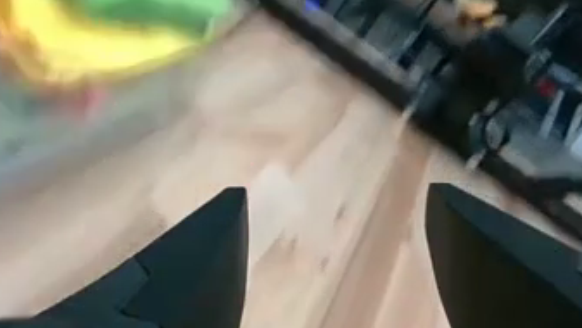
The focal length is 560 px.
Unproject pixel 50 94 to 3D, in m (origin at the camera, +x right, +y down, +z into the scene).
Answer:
(-0.118, -0.034, 0.269)

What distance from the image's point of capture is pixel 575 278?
69 millimetres

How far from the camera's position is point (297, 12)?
793 millimetres

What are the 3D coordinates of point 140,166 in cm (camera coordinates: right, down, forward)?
(-10.1, 0.1, 37.6)

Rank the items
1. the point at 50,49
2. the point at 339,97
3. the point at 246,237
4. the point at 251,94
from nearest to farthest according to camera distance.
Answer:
the point at 246,237, the point at 50,49, the point at 251,94, the point at 339,97

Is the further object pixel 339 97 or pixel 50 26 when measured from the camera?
pixel 339 97

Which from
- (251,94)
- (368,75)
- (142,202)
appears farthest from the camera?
(368,75)

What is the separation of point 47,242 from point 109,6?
0.417 ft

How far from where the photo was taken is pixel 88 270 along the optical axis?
28.9cm

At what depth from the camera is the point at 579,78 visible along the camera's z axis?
9.819 feet

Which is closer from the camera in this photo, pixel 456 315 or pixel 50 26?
pixel 456 315

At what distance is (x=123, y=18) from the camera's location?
303 mm

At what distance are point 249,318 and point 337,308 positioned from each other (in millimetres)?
74

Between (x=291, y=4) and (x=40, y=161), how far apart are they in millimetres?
551

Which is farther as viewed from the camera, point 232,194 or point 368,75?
point 368,75

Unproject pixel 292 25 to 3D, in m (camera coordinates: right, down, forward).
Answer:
(0.002, -0.199, 0.785)

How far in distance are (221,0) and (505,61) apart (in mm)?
431

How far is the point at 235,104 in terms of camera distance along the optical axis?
0.521 metres

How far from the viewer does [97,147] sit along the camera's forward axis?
0.364m

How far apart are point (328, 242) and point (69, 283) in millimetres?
205

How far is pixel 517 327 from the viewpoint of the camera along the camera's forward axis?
0.075 meters

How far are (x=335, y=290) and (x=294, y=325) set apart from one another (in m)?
0.057

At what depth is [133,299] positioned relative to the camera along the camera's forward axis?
0.064 metres
